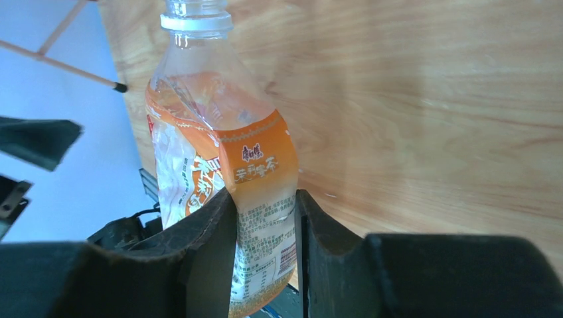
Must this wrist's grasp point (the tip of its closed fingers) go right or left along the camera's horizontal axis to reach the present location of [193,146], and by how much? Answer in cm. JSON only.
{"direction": "left", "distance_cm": 3.2}

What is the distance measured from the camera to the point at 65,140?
24.4cm

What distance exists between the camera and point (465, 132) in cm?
12.9

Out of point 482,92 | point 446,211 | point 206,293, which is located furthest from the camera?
point 446,211

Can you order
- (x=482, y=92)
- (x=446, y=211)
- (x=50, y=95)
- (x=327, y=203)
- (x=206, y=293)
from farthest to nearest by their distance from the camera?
1. (x=50, y=95)
2. (x=327, y=203)
3. (x=446, y=211)
4. (x=482, y=92)
5. (x=206, y=293)

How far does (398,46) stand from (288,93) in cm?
9.1

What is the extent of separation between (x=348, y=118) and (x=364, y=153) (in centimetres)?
2.4

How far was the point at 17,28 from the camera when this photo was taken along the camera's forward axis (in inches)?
22.64

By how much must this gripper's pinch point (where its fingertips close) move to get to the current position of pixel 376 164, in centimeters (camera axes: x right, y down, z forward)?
(6.5, -1.4, 2.2)

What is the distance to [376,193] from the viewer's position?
0.178 m

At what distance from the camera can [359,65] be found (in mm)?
161

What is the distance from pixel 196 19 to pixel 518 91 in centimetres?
13.4

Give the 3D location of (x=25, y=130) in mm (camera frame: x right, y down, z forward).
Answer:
(-210, -22, 234)

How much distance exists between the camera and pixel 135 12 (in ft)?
1.441

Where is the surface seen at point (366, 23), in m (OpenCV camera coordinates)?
(0.047, -0.071, 0.151)

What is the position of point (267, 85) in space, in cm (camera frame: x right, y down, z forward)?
(-0.9, -5.9, 23.3)

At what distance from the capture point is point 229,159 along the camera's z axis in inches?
4.58

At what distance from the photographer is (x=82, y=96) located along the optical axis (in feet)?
2.152

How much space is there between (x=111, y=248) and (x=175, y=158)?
402mm

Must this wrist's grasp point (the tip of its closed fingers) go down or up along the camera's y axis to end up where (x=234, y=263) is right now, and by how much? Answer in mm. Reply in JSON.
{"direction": "down", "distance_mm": 32}

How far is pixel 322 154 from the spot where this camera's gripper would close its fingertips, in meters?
0.070

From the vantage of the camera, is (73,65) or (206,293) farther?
(73,65)

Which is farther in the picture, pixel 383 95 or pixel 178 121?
pixel 383 95

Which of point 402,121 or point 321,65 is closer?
point 402,121

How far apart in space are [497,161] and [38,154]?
33.5cm

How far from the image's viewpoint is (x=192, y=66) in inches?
5.03

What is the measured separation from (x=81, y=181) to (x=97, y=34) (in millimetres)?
349
